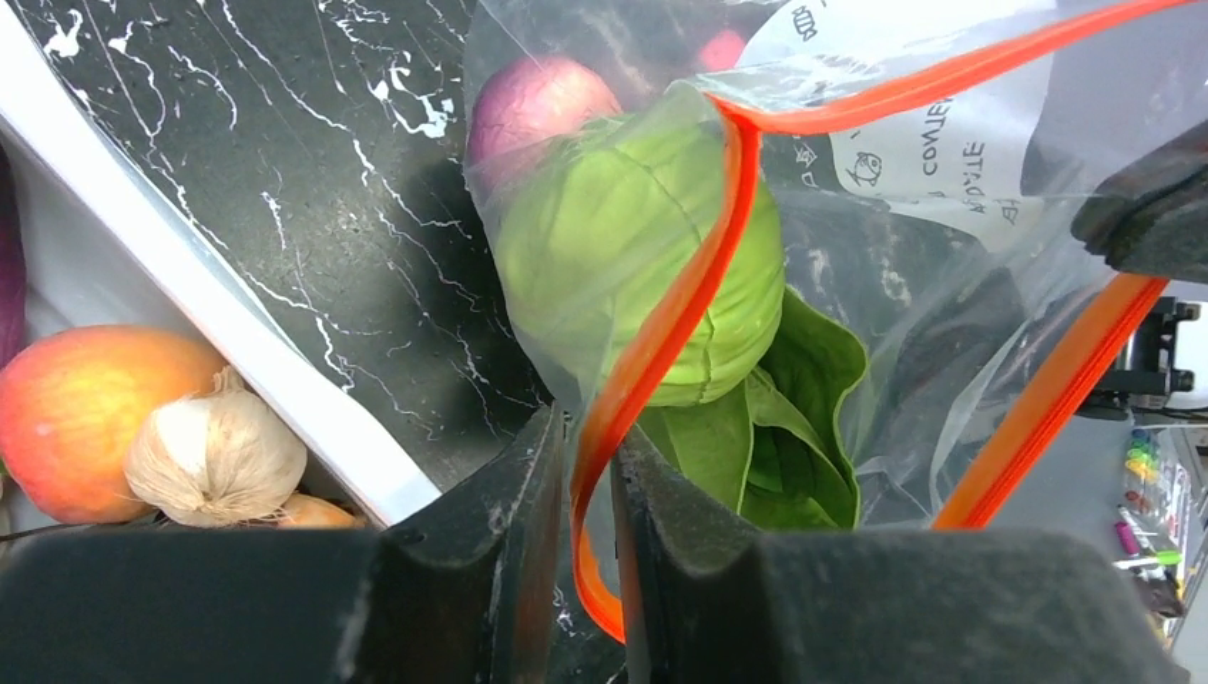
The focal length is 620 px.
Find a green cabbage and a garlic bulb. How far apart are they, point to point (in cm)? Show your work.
Green cabbage: at (610, 217), depth ≈ 16.8 cm
Garlic bulb: at (215, 459), depth ≈ 18.2 cm
Gap across the image ≈ 13.6 cm
Depth gap = 18.2 - 16.8 = 1.4 cm
Total distance = √(gap across the image² + depth gap²) = √(13.6² + 1.4²) = 13.7 cm
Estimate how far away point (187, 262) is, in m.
0.147
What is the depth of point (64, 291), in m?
0.239
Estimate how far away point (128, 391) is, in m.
0.197
